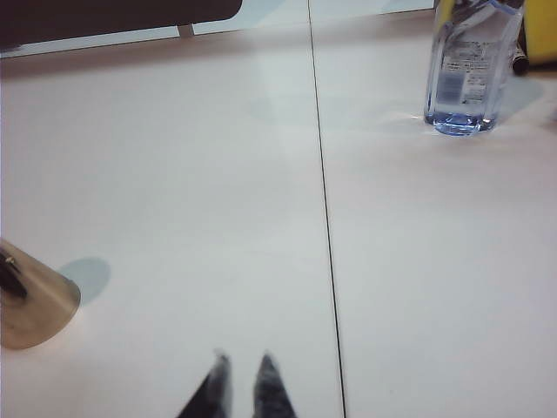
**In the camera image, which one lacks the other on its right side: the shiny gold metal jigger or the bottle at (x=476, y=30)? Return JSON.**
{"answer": "the bottle"}

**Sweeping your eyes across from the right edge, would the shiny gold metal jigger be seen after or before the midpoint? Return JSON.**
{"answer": "after"}

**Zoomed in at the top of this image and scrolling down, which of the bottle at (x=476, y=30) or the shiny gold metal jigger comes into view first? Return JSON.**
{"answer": "the bottle"}

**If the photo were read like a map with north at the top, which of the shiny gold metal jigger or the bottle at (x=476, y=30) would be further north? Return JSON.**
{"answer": "the bottle"}

